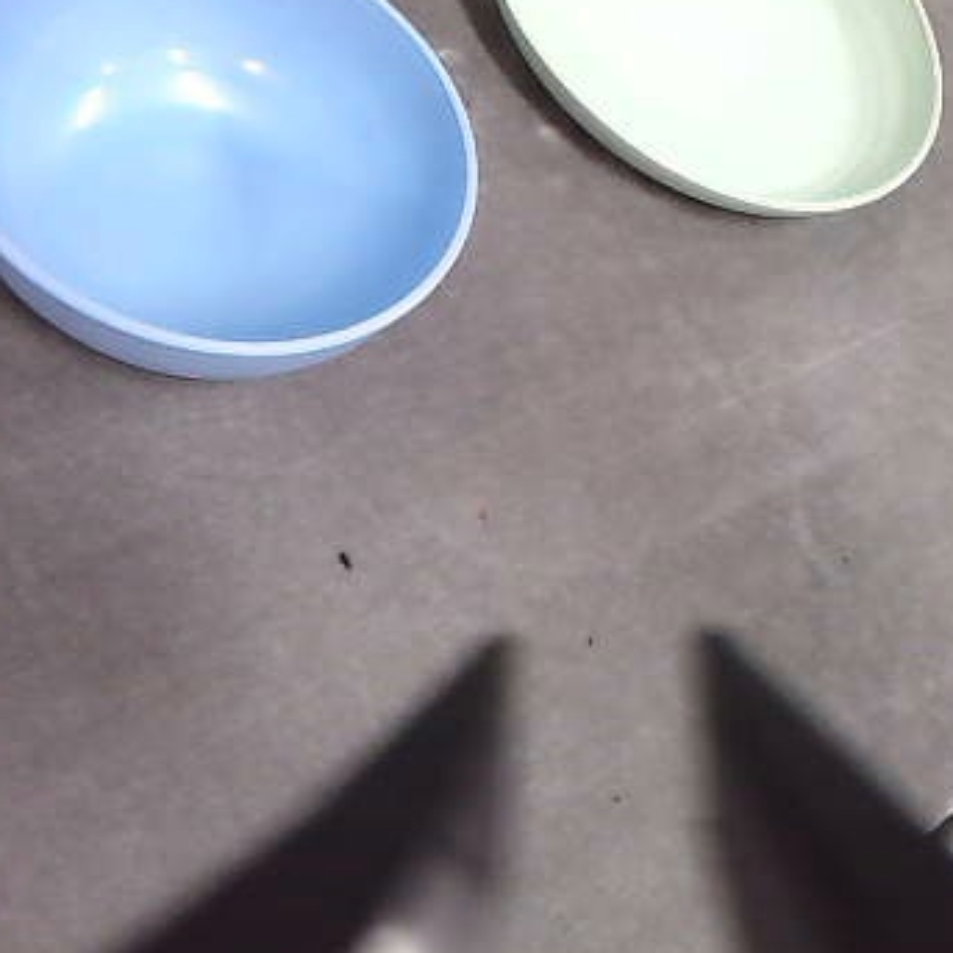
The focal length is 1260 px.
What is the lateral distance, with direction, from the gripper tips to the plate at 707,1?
right: 3.8 cm
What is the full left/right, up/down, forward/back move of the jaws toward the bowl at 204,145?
left: 12.0 cm, up: 0.2 cm, forward: 26.4 cm
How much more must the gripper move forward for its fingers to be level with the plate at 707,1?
42.5 cm
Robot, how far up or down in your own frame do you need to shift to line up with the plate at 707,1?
up: 3.0 cm
